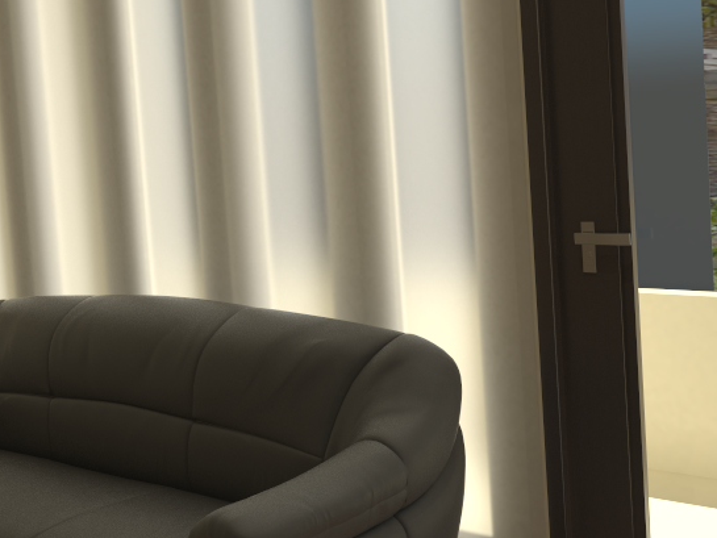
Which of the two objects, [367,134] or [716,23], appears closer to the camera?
[716,23]

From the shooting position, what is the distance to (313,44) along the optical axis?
342 cm

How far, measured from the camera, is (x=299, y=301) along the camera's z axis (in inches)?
142

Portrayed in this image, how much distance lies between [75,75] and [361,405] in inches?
73.5

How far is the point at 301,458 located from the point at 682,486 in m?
0.96

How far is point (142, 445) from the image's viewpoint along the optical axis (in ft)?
11.4

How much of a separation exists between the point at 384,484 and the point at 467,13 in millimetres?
1245

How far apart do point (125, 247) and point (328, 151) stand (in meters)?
1.03

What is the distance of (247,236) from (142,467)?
0.78 metres

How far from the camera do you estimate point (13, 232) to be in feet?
14.9

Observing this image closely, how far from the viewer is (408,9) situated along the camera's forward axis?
3186mm

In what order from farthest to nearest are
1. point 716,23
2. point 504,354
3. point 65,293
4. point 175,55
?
point 65,293, point 175,55, point 504,354, point 716,23

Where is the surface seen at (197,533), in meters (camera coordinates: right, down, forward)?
(-0.34, 0.55, 2.47)

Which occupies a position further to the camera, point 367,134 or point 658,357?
point 367,134

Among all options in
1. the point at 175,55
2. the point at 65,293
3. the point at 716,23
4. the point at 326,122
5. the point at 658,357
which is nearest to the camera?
the point at 716,23

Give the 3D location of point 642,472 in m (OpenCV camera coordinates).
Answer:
(0.72, 0.52, 3.00)

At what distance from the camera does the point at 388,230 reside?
3.34 m

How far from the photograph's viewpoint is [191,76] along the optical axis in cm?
377

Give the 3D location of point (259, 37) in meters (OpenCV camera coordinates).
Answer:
(-0.30, -0.71, 3.56)

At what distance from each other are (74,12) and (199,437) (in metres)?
1.70

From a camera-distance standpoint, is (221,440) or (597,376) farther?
(221,440)

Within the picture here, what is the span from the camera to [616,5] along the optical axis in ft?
9.36

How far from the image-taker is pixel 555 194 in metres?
3.01
